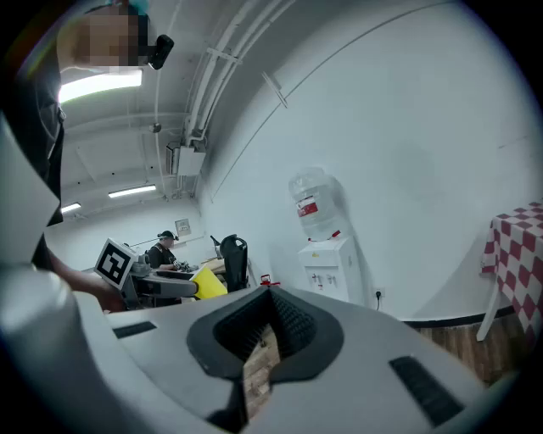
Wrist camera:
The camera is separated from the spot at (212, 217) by 2.55 meters.
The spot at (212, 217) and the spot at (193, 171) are 1.08 meters apart.
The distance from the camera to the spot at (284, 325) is 0.08 meters.
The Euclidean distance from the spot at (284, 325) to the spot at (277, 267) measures 1.37 meters.
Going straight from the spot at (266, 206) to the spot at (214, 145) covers 1.51 meters.
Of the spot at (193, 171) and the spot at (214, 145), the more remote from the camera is the spot at (193, 171).
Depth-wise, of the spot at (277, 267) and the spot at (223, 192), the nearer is the spot at (277, 267).
